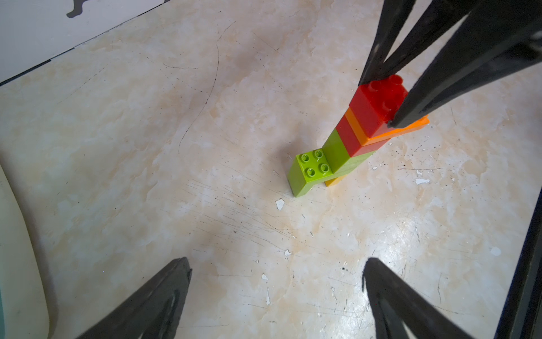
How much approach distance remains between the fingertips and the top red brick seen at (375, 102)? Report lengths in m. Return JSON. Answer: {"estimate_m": 0.073}
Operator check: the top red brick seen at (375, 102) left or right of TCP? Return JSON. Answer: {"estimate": "right"}
